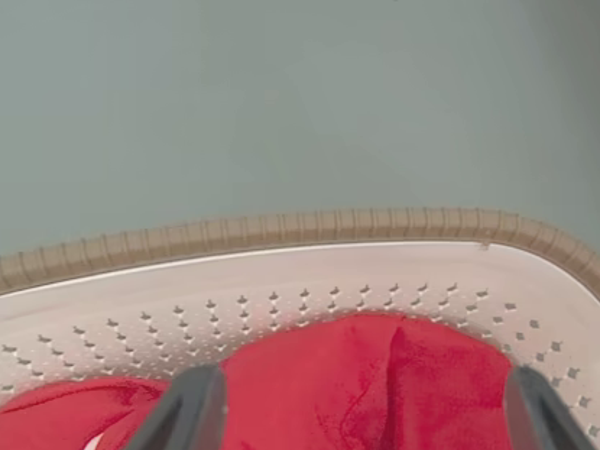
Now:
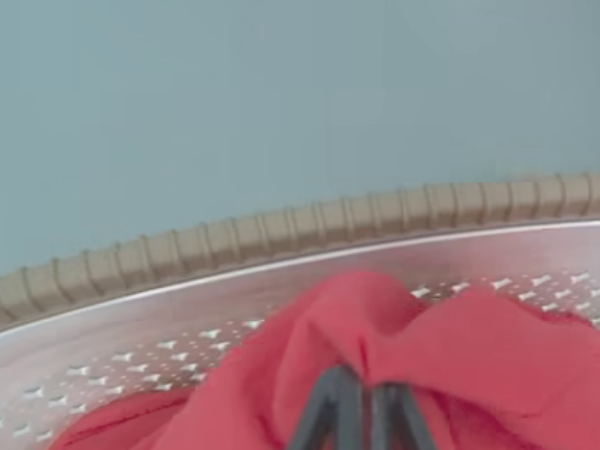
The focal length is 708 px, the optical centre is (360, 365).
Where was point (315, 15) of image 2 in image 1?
[220, 102]
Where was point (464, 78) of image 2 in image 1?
[338, 155]
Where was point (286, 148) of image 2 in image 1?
[193, 203]
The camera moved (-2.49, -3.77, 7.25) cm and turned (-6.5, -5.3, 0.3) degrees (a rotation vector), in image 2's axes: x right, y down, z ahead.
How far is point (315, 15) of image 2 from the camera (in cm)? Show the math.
In image 1: (220, 102)
Lens distortion: small
Without the rotation = (220, 102) rotated by (6.5, 5.3, -0.3) degrees = (280, 11)
Parallax in x = 280 - 315 = -35 px
Pixels from centre = 280 - 360 = -80 px
Depth = (focal length × move right - pixels from centre × move ahead) / parallax = (708 × (-2.49) - (-80) × 7.25) / (-35) = (-1762.92 - (-580)) / (-35) = -1182.92 / (-35) = 33.8 cm
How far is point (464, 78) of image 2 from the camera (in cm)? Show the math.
In image 1: (338, 155)
Lens distortion: small
Without the rotation = (338, 155) rotated by (6.5, 5.3, -0.3) degrees = (403, 64)
Parallax in x = 403 - 464 = -61 px
Pixels from centre = 403 - 360 = 43 px
Depth = (focal length × move right - pixels from centre × move ahead) / parallax = (708 × (-2.49) - 43 × 7.25) / (-61) = (-1762.92 - 311.75) / (-61) = -2074.67 / (-61) = 34.0 cm
